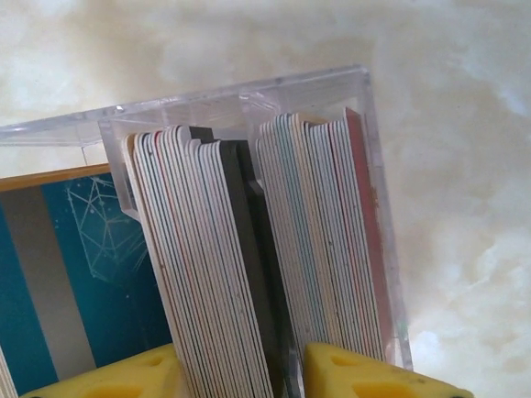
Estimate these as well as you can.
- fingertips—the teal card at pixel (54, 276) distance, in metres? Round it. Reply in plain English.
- Straight-line range from the fingertips to the teal card at pixel (54, 276): 0.05 m.
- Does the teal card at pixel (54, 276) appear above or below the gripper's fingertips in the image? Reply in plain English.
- The teal card at pixel (54, 276) appears above the gripper's fingertips in the image.
